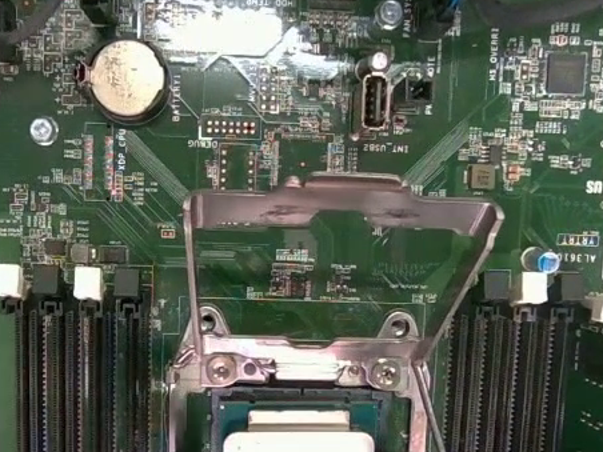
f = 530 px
In this image, the depth of the surface at (330, 56) is roughly 15.5 centimeters.
The surface at (322, 275) has a depth from the camera of 15.5 centimeters.
Seen from the camera, the surface at (88, 14) lies at a depth of 14.0 centimeters.
